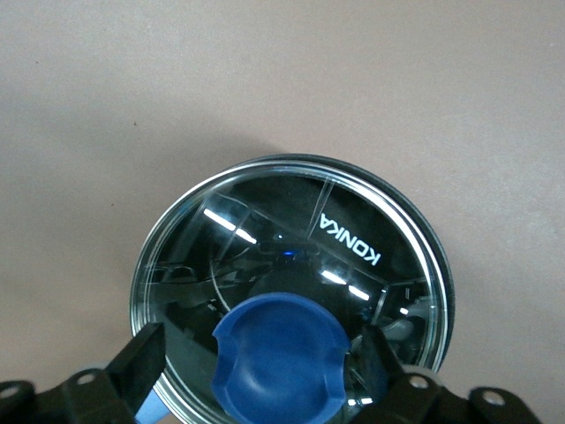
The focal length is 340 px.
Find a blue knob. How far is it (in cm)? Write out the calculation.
Location: (282, 358)
Endpoints: (217, 358), (344, 358)
Span in the image = 344 - 217 = 127 px
True span ≈ 5.2 cm
Depth = focal length * true span / span in the image = 340 * 5.2 / 127 = 13.9 cm
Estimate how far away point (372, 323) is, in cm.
20.0
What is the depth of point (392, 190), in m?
0.171
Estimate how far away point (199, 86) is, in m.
0.253
